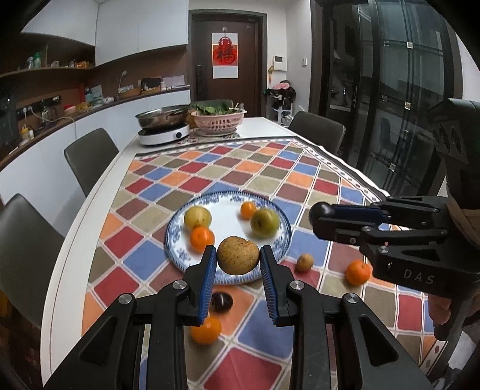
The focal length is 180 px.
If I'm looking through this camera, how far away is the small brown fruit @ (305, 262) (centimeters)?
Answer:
24
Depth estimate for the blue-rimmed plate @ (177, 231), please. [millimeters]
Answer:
311
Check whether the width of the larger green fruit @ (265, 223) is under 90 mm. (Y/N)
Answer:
Y.
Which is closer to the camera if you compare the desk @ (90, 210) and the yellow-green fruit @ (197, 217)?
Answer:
yellow-green fruit
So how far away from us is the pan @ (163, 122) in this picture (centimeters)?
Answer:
67
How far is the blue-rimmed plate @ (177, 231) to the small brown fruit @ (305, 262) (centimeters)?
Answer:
22
